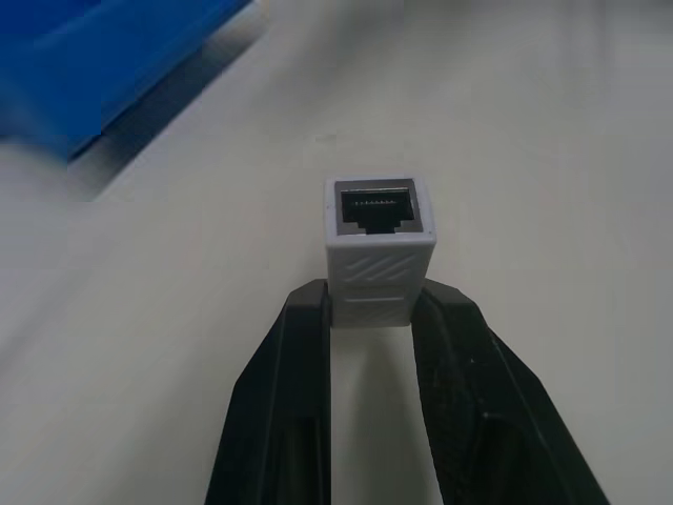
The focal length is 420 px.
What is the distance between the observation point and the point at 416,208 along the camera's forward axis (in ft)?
0.266

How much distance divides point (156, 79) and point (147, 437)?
0.117 m

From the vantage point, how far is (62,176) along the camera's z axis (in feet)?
0.517

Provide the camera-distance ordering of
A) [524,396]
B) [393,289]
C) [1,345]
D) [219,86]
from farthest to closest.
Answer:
[219,86], [1,345], [393,289], [524,396]

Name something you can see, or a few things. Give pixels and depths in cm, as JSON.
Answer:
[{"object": "white coupler", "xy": [378, 245], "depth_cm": 7.8}]

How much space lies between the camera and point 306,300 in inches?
3.34

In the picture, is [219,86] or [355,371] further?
[219,86]

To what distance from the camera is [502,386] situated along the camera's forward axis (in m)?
0.063

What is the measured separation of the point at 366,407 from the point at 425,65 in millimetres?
173

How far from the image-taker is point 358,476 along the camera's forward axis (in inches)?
3.79

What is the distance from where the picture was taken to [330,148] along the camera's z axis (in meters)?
0.171

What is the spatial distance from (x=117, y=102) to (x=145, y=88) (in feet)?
0.039

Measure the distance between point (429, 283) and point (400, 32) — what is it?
18.6 cm

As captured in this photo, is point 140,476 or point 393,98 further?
point 393,98

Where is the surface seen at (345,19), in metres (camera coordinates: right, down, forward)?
(0.005, -0.132, 0.230)

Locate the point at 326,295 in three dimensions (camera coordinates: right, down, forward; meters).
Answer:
(-0.002, 0.009, 0.090)

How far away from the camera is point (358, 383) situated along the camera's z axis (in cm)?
11.1

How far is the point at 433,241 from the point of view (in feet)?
0.254
